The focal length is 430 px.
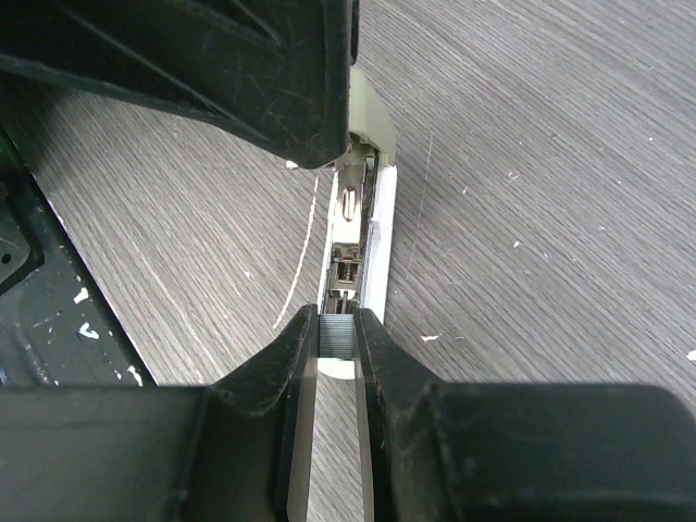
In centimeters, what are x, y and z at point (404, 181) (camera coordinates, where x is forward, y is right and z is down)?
(21.0, 3.0, -4.2)

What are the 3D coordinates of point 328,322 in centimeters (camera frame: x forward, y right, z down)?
(14.1, -0.4, 1.9)

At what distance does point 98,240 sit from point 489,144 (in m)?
0.214

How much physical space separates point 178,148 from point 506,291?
19.0cm

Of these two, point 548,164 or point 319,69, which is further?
point 548,164

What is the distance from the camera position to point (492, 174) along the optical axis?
20.2 centimetres

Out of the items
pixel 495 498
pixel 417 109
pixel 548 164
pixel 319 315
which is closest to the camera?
pixel 495 498

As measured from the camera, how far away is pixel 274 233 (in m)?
0.216

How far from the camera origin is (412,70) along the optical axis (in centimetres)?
22.5

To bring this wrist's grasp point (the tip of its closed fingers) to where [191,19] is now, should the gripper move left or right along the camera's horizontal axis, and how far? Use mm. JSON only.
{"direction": "left", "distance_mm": 21}

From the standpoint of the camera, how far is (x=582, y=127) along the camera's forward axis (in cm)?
20.0

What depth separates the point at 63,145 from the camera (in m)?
0.259

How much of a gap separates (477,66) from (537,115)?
0.134 ft

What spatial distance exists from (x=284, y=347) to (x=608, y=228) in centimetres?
15.9

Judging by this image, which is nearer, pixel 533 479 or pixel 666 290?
pixel 533 479

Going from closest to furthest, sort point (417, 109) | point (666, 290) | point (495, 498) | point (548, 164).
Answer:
point (495, 498) < point (666, 290) < point (548, 164) < point (417, 109)

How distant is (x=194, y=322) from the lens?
0.696 ft

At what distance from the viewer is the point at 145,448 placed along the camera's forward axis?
0.103 feet

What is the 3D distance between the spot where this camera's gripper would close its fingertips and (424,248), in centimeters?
6.9

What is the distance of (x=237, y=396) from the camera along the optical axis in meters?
0.074

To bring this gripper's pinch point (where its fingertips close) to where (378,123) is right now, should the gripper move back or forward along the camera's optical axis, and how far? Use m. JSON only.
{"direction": "back", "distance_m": 0.029}

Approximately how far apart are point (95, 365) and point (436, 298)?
17.3cm

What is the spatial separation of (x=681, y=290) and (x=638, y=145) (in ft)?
0.223

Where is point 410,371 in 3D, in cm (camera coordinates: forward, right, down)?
(8.9, 1.4, 2.2)

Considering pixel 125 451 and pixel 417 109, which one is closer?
pixel 125 451

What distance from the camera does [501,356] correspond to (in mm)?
181

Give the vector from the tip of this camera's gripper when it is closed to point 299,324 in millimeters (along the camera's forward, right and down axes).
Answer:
(-25, -10, -1)
